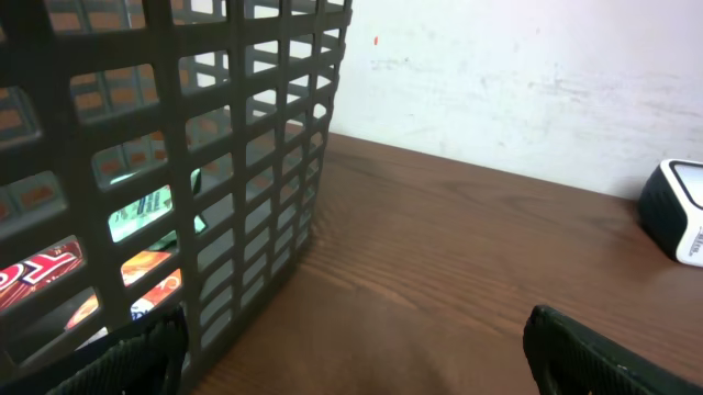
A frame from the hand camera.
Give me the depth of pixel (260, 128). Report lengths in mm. 180
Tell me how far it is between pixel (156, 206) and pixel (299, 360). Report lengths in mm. 174
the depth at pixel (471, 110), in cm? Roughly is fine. 56
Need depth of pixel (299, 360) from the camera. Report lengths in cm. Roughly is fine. 26
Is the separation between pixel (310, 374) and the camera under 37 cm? Yes.
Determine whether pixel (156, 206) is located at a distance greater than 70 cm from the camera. No.
